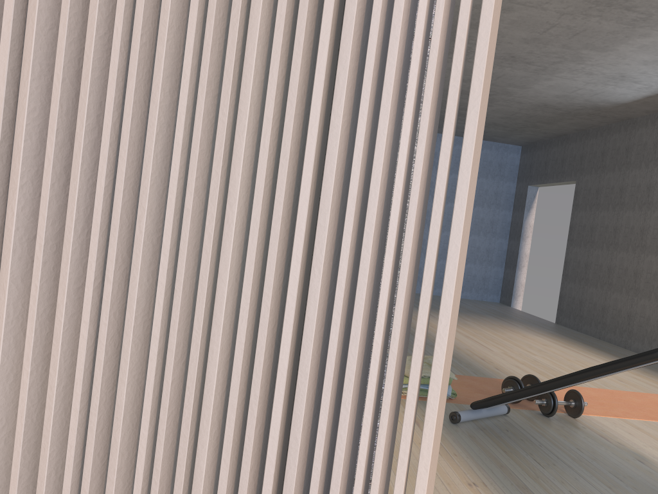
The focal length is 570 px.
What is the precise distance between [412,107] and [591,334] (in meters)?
7.46

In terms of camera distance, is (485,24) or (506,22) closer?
(485,24)

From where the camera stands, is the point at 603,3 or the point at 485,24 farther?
the point at 603,3

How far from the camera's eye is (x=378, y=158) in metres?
0.73

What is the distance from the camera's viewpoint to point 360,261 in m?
0.74

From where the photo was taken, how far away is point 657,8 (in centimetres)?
392

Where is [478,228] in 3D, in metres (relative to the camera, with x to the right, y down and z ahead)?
(2.61, -0.32, 9.94)

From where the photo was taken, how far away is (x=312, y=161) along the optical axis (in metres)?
0.72

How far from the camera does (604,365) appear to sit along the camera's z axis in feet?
8.52

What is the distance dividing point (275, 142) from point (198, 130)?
10cm

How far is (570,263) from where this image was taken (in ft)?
26.2

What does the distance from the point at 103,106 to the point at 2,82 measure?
4.4 inches

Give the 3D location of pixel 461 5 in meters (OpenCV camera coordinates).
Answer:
(0.17, -0.31, 0.74)

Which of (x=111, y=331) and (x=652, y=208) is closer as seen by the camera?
(x=111, y=331)

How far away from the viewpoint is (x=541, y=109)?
7139 millimetres

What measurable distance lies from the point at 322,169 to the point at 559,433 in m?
3.02

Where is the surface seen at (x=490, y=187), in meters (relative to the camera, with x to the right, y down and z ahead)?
(2.81, -1.04, 9.92)

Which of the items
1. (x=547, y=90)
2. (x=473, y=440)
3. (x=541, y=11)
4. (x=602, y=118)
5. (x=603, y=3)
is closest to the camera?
(x=473, y=440)

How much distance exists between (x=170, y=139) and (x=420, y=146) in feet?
1.05

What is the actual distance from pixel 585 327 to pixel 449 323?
750 cm

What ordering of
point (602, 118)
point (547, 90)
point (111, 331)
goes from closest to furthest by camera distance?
point (111, 331)
point (547, 90)
point (602, 118)

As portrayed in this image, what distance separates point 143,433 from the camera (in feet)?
2.35

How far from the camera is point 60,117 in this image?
2.24 feet
